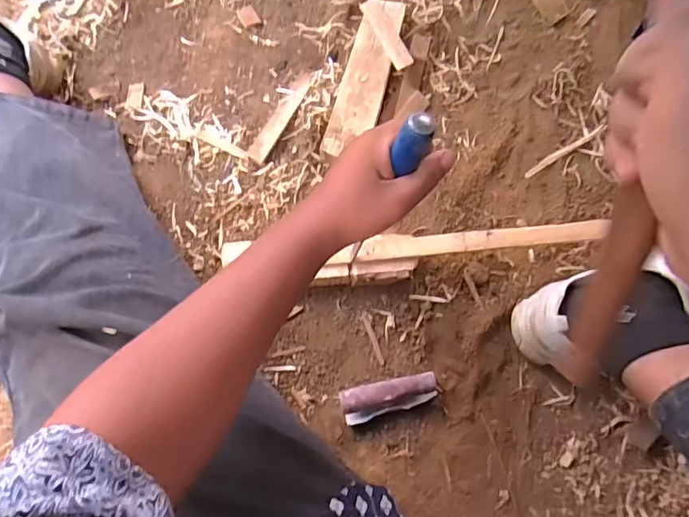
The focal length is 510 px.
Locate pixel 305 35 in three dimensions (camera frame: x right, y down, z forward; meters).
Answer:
(-0.055, -0.315, 0.717)

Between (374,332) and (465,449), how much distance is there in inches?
6.22

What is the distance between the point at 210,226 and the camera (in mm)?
615

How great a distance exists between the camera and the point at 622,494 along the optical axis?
0.544 m

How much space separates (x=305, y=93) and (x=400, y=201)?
1.129 ft

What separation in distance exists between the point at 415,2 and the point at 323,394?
0.532m

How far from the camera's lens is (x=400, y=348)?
1.886 ft

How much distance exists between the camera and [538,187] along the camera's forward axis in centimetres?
63.7

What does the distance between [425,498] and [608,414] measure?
22.5 centimetres

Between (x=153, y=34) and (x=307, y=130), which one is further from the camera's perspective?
(x=153, y=34)

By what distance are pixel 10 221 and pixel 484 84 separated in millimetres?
574

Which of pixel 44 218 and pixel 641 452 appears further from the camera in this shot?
pixel 641 452

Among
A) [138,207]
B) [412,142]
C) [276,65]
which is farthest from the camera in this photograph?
[276,65]

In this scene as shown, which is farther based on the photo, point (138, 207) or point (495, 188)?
point (495, 188)

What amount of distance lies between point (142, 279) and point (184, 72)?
41.7 centimetres

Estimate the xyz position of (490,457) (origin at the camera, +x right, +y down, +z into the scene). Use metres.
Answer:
(0.157, 0.213, 0.550)

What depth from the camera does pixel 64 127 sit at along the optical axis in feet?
2.033

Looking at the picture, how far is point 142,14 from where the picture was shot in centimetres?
82.8

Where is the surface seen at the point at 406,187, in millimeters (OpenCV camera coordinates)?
(48, -55, 397)

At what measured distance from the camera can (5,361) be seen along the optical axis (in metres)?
0.437

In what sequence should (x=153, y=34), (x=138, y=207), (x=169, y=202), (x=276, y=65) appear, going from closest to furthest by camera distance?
1. (x=138, y=207)
2. (x=169, y=202)
3. (x=276, y=65)
4. (x=153, y=34)

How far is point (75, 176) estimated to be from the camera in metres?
0.548

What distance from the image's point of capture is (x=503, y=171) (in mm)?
647
